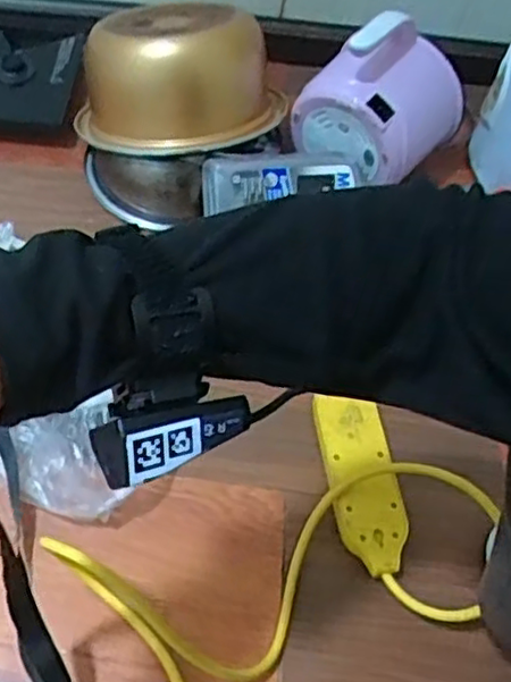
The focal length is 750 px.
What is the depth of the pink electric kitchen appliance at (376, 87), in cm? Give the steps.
Opposite edges: (296, 151), (423, 36)
True size: about 19.0 cm
Size in pixels = sqrt((423 - 296)^2 + (151 - 36)^2) = 171 px
Distance from the camera = focal length * true size / size in pixels = 750 * 19.0 / 171 = 83.3 cm
